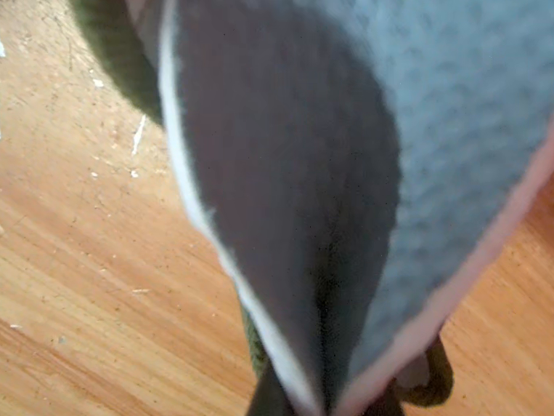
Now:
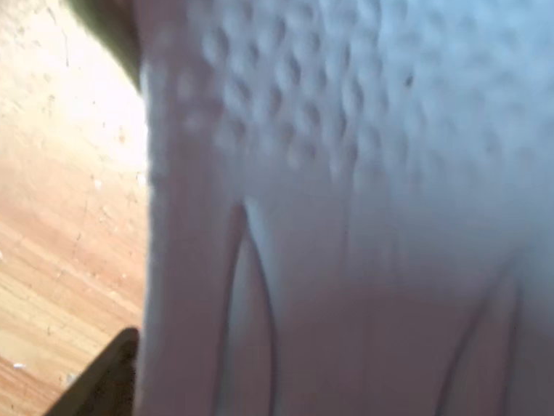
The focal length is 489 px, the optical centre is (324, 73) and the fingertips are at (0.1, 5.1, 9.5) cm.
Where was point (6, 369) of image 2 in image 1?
[4, 328]
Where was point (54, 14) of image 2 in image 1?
[60, 22]
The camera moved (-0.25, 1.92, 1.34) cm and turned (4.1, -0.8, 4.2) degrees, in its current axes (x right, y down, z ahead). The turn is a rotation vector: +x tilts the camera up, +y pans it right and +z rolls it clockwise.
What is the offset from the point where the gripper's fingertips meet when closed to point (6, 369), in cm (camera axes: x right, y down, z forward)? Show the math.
Same point in image 1: (4, 328)
Lens distortion: small
Corrected for the turn = (4, 328) rotated by (-4.1, 0.8, -4.2) degrees = (22, 395)
Parallax in y = 395 - 369 = 26 px
Pixels from centre = 395 - 73 = 322 px
Depth = (focal length * move down - pixels from centre * move ahead) / parallax = (489 * 1.92 - 322 * 1.34) / 26 = (938.88 - 431.48) / 26 = 507.4 / 26 = 19.5 cm
Right of the camera ≈ -12.7 cm
Down from the camera ≈ 11.0 cm
Offset = (right, down, depth) - fingertips = (-12.7, 11.0, 19.5) - (0.1, 5.1, 9.5) = (-12.8, 5.9, 10.0) cm
Between the fingers? no
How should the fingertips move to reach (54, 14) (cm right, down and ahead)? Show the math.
Same point in image 1: (60, 22)
Lens distortion: small
Corrected for the turn = (60, 22) rotated by (-4.1, 0.8, -4.2) degrees = (68, 76)
Parallax in y = 76 - 14 = 62 px
Pixels from centre = 76 - 73 = 3 px
Depth = (focal length * move down - pixels from centre * move ahead) / parallax = (489 * 1.92 - 3 * 1.34) / 62 = (938.88 - 4.02) / 62 = 934.86 / 62 = 15.1 cm
Right of the camera = (x - centre x) * depth / focal length = (54 - 324) * 15.1 / 489 = -8.3 cm
Down from the camera = (y - centre y) * depth / focal length = (14 - 73) * 15.1 / 489 = -1.8 cm
Offset = (right, down, depth) - fingertips = (-8.3, -1.8, 15.1) - (0.1, 5.1, 9.5) = (-8.4, -6.9, 5.6) cm
Between the fingers? no
